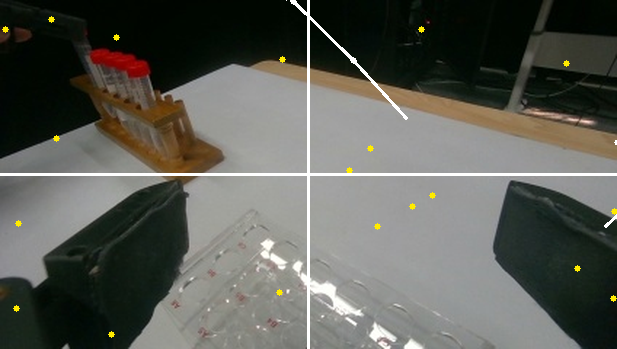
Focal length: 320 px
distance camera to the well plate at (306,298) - 0.165 m
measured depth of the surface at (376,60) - 1.608 m
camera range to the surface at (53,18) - 0.341 m
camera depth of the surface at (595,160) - 0.331 m
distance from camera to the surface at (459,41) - 1.713 m
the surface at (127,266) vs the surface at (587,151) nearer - the surface at (127,266)
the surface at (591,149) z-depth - 0.377 m
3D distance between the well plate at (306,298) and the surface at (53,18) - 0.402 m
